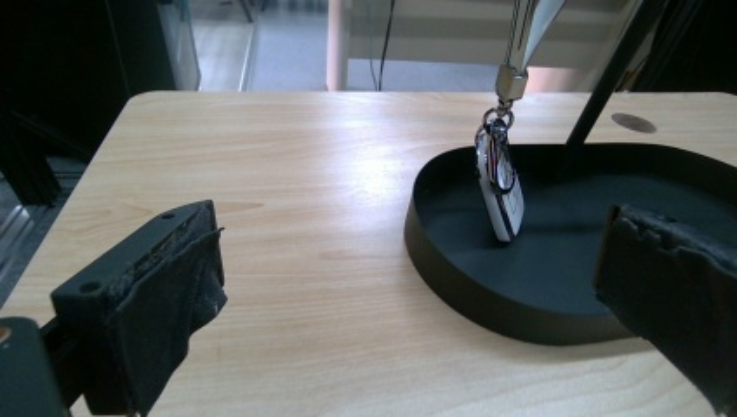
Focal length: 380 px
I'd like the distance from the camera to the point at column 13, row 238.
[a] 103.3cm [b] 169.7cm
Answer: [a]
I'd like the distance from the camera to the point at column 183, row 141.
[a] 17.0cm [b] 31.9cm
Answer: [b]
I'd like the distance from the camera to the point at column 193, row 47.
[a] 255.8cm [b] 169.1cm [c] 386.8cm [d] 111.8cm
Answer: [b]
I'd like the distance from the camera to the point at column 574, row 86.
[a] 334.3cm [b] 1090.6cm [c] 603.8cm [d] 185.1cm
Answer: [d]
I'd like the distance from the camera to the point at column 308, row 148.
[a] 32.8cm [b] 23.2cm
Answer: [a]
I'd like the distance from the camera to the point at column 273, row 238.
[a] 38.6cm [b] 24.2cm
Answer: [b]
